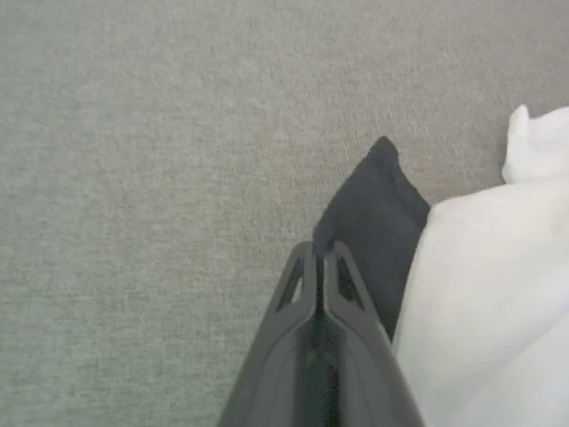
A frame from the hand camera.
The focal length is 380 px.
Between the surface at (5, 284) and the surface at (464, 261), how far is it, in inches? It's about 6.6 inches.
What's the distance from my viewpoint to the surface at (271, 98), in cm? The camera is 19.3 centimetres from the surface at (271, 98).
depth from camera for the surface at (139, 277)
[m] I'd estimate 0.151 metres.
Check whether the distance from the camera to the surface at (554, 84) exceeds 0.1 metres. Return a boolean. True
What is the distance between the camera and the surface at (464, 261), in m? The depth is 0.140 metres.
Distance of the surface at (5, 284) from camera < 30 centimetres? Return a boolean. True
